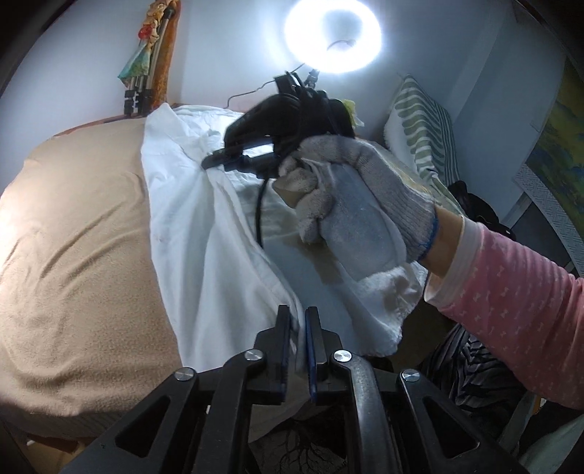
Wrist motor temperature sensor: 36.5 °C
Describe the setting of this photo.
It looks like an indoor room with pale walls, a large tan padded surface and white cloth draped over its edge.
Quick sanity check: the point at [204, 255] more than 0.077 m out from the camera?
yes
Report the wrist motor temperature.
The wrist motor temperature is 36.5 °C.
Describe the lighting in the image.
Bright, overexposed light at the top; darker below
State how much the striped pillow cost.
I can't tell what the striped pillow cost from a photo.
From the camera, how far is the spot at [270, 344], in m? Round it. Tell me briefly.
0.09 m or so.
